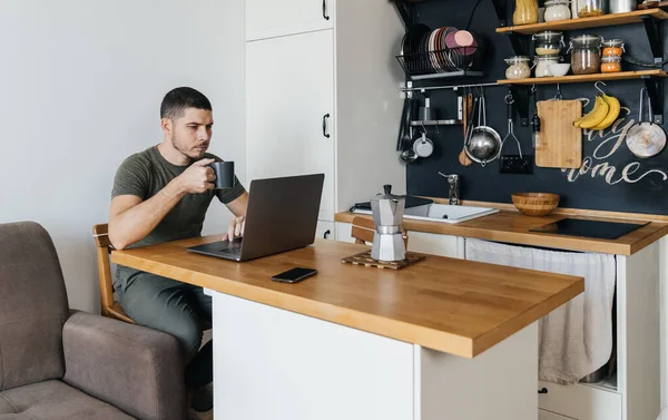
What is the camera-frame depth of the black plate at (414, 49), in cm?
320.4
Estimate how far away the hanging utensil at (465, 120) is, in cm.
314.8
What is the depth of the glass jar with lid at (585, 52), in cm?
263.3
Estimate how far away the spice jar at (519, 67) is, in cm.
283.8
